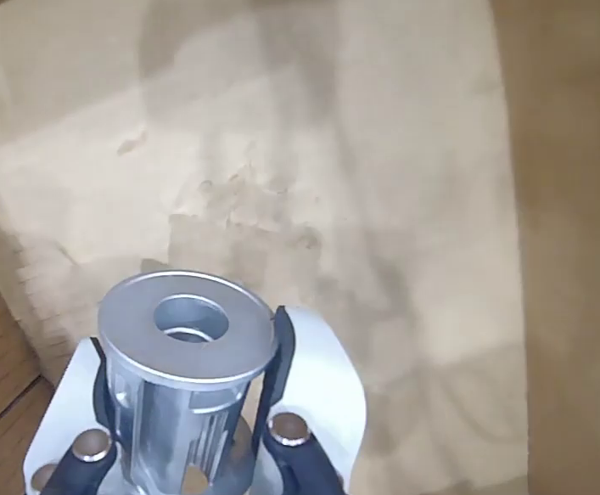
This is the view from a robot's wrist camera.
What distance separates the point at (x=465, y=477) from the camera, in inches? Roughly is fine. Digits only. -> 9
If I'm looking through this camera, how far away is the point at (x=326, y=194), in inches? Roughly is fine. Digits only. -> 7
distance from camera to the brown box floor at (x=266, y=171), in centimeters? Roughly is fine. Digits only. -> 18
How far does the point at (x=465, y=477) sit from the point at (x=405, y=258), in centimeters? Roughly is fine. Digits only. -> 12
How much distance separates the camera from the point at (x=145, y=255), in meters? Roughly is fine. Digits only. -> 0.18
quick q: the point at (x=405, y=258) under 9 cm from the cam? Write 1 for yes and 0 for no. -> 0
